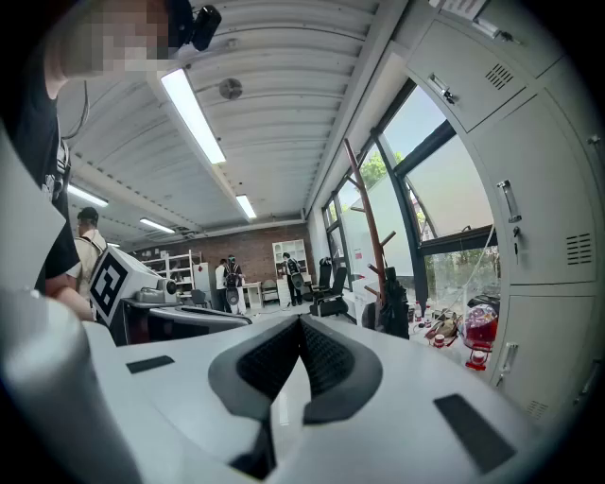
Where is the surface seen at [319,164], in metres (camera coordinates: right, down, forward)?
(0.300, -1.468, 2.482)

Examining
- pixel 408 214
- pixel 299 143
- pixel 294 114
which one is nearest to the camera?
pixel 408 214

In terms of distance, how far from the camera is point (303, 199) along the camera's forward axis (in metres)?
3.837

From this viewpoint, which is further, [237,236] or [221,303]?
[237,236]

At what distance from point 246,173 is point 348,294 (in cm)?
289.5

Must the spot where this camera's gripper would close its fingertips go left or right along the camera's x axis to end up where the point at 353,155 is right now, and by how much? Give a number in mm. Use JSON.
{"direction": "right", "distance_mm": 259}

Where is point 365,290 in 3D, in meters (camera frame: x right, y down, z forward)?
(0.578, 0.443, 1.229)

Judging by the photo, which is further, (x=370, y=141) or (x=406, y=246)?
(x=370, y=141)

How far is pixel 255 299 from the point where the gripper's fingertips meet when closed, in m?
4.237

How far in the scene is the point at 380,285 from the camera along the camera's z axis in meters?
0.554

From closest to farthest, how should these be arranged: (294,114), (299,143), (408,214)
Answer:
(408,214) < (294,114) < (299,143)

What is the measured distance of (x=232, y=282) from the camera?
3235 mm

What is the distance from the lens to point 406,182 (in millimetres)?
1248

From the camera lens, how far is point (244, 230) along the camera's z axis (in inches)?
168.89

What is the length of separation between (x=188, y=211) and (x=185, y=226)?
30.41 inches

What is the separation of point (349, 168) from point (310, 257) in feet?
9.367

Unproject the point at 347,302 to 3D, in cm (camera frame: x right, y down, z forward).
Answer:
(70.7, 94.2, 213.0)

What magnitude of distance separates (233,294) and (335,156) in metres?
3.627

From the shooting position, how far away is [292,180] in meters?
2.838

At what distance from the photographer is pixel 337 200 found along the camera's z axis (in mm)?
3015

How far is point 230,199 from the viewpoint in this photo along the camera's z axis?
2677 mm

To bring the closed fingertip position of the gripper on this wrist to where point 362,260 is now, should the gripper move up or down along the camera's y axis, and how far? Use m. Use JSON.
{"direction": "down", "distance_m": 0.120}

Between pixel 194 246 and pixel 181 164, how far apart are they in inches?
128.51

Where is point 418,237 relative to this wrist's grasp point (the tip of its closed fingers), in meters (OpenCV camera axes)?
(1.124, -0.104, 1.061)

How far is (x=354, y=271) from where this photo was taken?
2.735m

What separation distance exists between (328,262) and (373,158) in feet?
6.668

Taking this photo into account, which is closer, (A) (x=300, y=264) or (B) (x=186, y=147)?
(B) (x=186, y=147)
